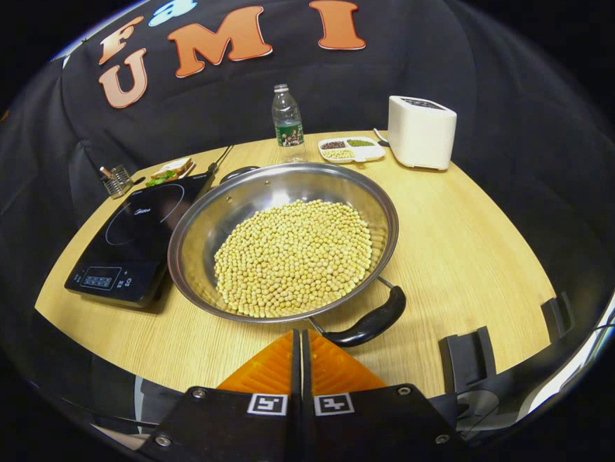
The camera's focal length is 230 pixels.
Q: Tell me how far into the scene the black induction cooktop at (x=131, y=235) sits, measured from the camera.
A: Approximately 30.8 centimetres.
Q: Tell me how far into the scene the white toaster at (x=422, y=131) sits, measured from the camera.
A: Approximately 37.7 centimetres.
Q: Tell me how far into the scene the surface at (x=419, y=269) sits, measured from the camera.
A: Approximately 25.3 centimetres.
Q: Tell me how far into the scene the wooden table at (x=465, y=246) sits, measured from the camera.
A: Approximately 26.7 centimetres.
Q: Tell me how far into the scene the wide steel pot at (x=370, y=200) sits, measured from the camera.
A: Approximately 28.0 centimetres.
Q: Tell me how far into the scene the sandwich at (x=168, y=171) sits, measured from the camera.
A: Approximately 53.7 centimetres.
